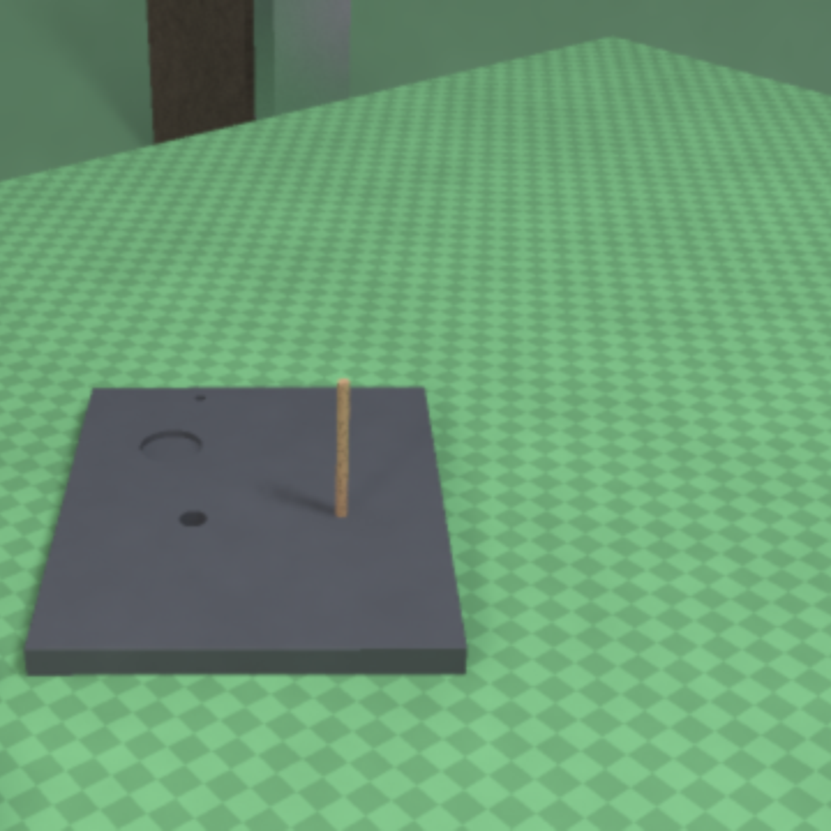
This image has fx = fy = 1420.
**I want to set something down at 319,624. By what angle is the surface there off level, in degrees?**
0

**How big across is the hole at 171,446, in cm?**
2.9

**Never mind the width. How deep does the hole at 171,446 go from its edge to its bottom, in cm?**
0.4

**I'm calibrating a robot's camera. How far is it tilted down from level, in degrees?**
30

